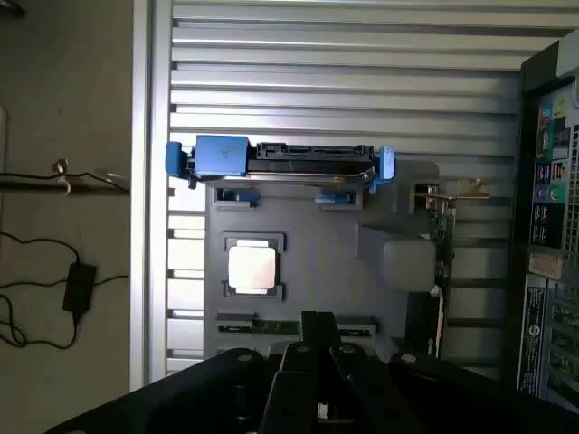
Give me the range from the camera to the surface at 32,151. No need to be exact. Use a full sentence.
The estimated depth of the surface at 32,151 from the camera is 47 in.
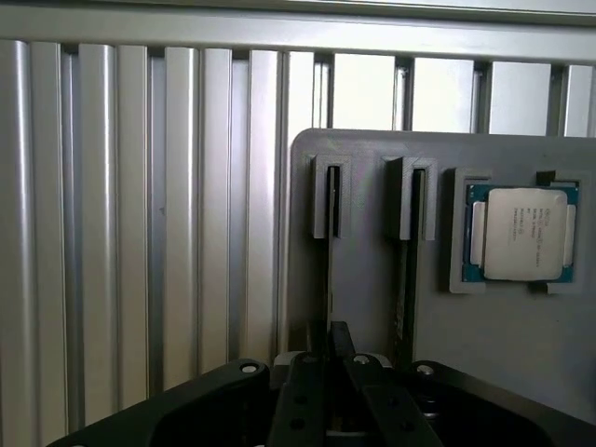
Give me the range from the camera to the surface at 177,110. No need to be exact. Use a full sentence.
The estimated depth of the surface at 177,110 from the camera is 7 in.
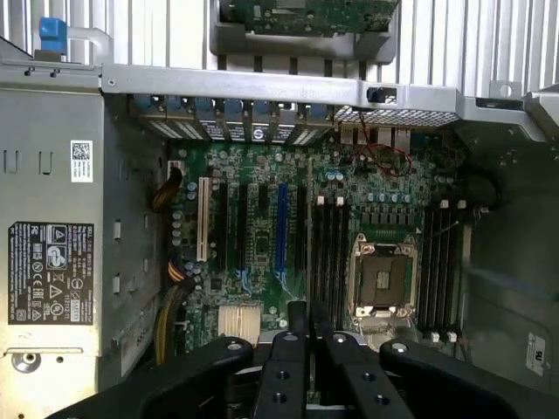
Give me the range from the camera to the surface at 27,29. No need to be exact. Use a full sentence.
The estimated depth of the surface at 27,29 from the camera is 14 in.
